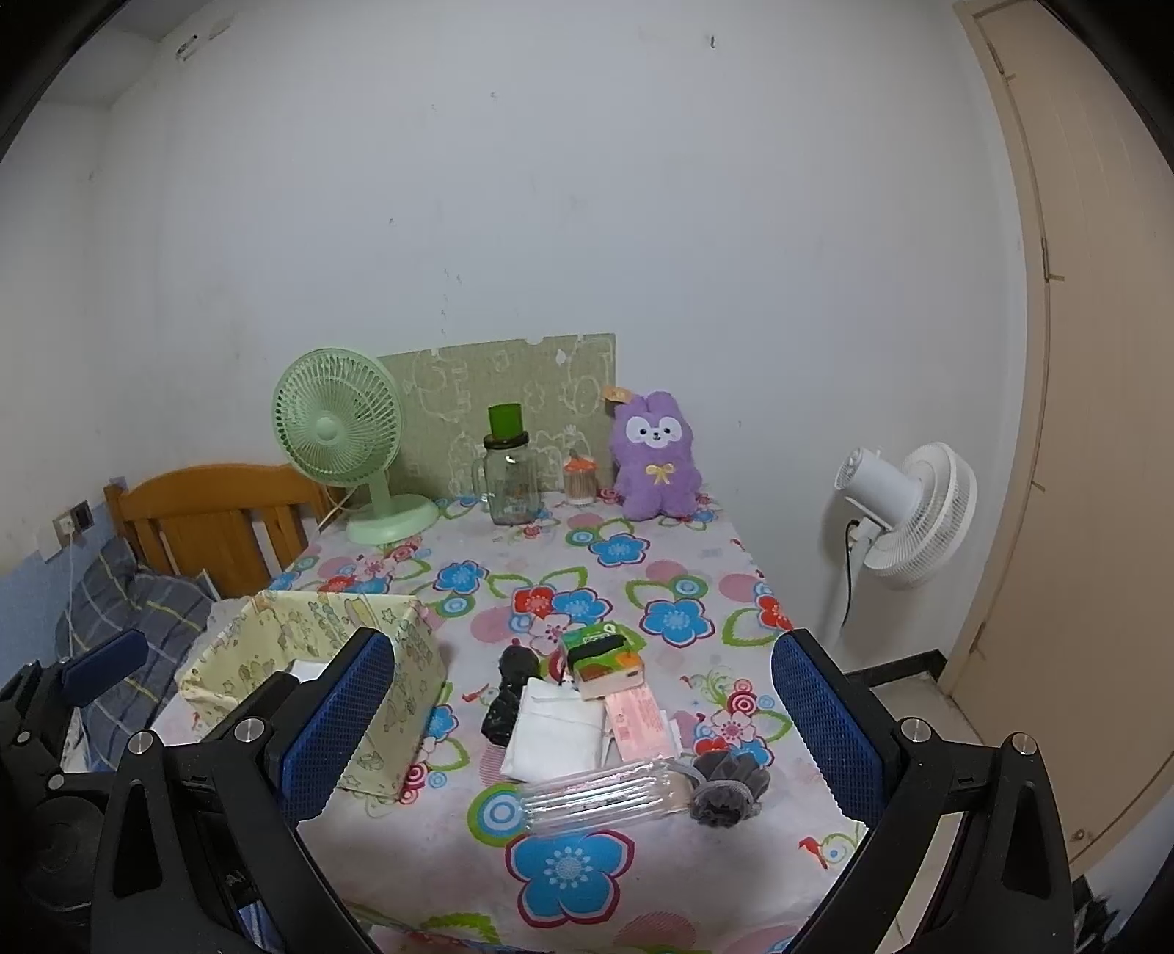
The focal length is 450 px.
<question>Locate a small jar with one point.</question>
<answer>(580, 478)</answer>
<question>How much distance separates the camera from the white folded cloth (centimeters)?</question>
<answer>30.3</answer>
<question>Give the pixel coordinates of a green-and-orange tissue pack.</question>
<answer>(606, 657)</answer>
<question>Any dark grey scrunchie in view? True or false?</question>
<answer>true</answer>
